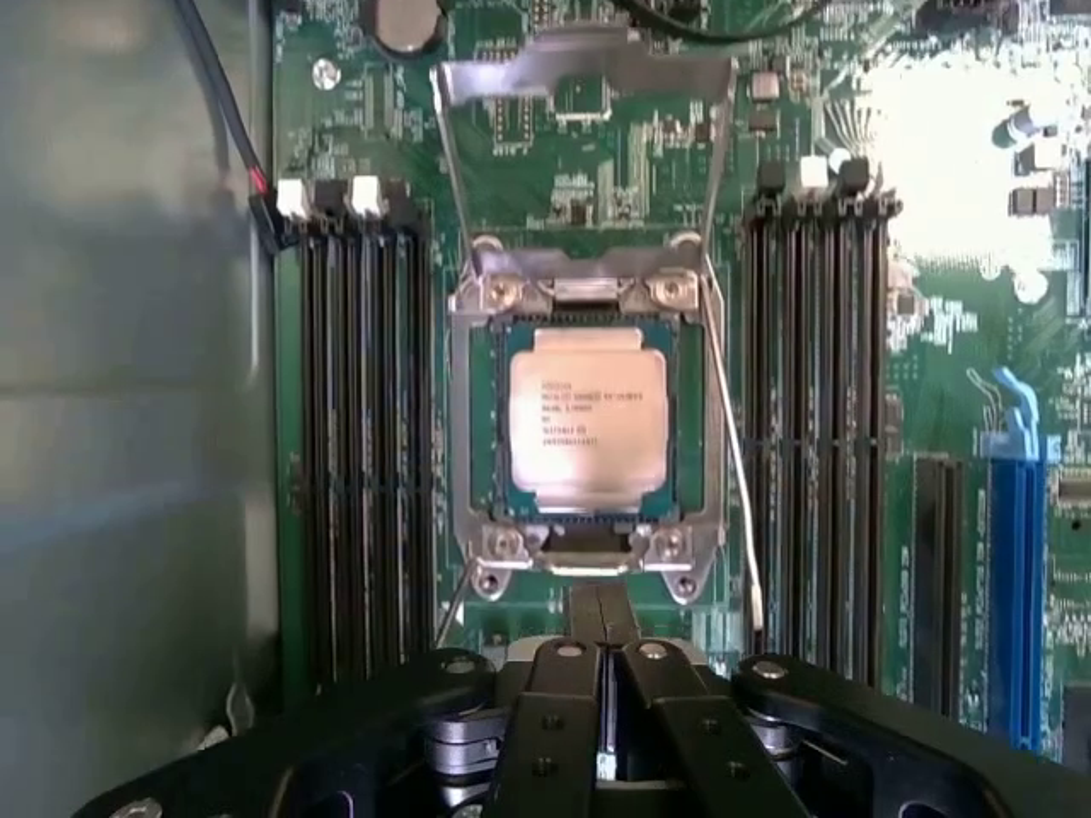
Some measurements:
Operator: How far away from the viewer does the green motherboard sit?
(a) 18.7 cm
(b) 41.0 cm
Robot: (a)
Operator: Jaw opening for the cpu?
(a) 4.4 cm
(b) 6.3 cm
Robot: (a)
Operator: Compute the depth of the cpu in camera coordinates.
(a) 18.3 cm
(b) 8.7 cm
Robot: (a)
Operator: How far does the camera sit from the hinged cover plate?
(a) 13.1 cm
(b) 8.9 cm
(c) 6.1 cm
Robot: (a)
